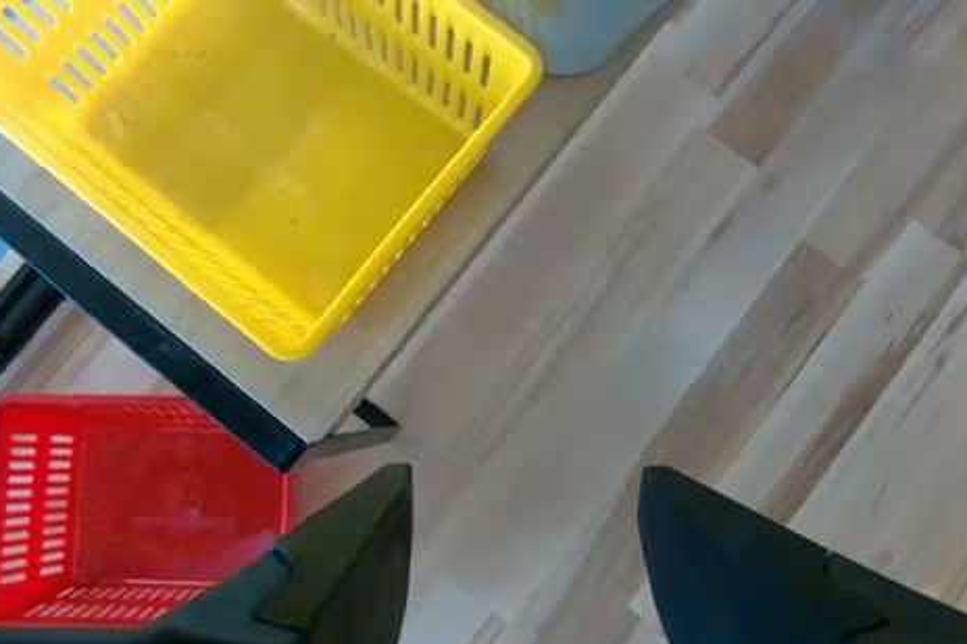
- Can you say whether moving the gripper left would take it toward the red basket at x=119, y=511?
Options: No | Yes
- Yes
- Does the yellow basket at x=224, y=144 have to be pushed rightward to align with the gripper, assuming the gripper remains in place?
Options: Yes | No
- Yes
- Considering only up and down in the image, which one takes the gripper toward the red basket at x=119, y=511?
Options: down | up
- down
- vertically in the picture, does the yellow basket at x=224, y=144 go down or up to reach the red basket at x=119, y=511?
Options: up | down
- down
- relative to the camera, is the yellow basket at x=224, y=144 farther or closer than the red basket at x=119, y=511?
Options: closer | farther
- closer
